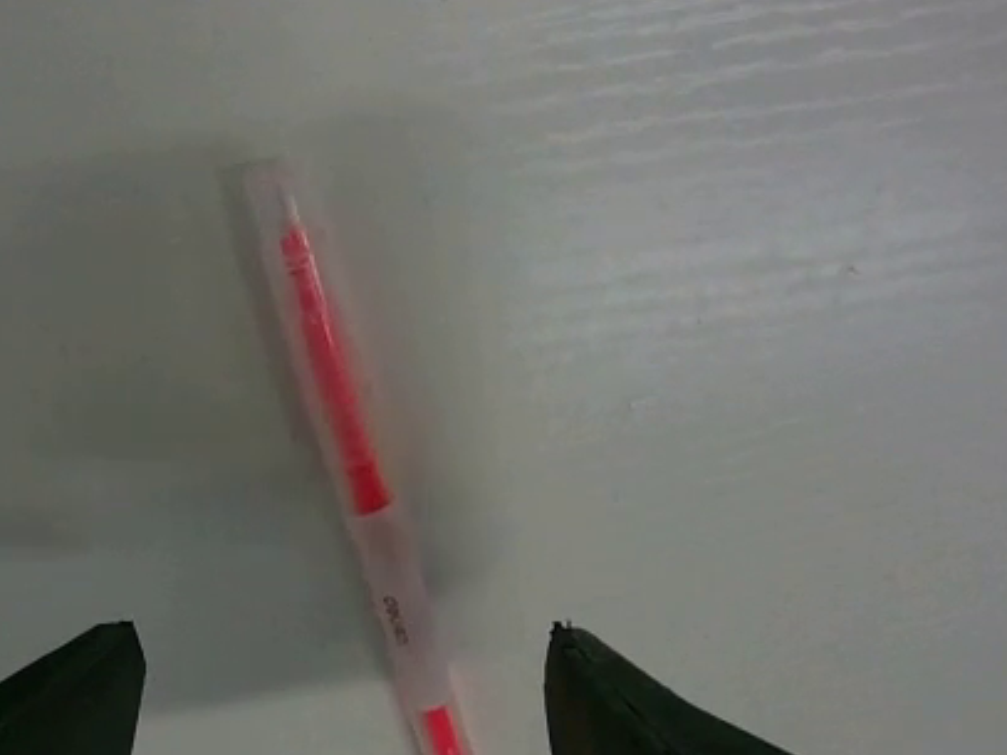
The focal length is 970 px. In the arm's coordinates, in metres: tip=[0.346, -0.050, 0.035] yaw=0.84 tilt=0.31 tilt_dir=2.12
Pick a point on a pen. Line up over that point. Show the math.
Pen: pixel (315, 342)
Where the gripper would land: (325, 554)
Gap right in the picture ≈ 0.000 m
Gap up in the picture ≈ 0.040 m
Picture right, in the arm's axes = (cos(yaw), sin(yaw)) = (cos(0.84), sin(0.84)) = (0.667, 0.745)
Picture up, in the arm's axes = (-sin(yaw), cos(yaw)) = (-0.745, 0.667)
Move = gap right × picture right + gap up × picture up = 0.000 × (0.667, 0.745) + 0.040 × (-0.745, 0.667) = (-0.030, 0.027) m
New position = tip + move = (0.346, -0.050) + (-0.030, 0.027) = (0.316, -0.023) m
Length of the move = √((-0.030)² + 0.027²) = 0.040 m
Already lined up (within 0.02 m)? 0.040 ≥ 0.02, so no
